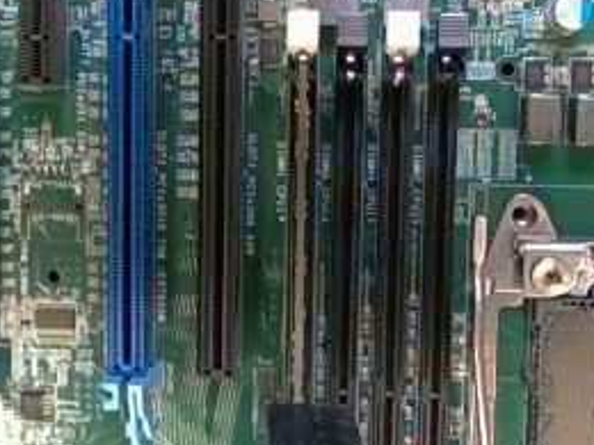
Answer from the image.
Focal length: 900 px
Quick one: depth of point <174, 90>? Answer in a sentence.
Point <174, 90> lies at roughly 20 centimetres from the camera.
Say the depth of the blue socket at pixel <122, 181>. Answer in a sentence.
Looking through the camera, the blue socket at pixel <122, 181> is about 20 centimetres away.
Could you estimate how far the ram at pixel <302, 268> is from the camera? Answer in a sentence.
Relative to the camera, the ram at pixel <302, 268> sits at a depth of 20 centimetres.
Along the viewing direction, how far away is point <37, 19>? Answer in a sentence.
Relative to the camera, point <37, 19> sits at a depth of 19 centimetres.
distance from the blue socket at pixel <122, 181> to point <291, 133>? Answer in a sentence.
From the blue socket at pixel <122, 181> to point <291, 133> it is 4 centimetres.
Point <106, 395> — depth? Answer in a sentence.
Point <106, 395> has a depth from the camera of 21 centimetres.
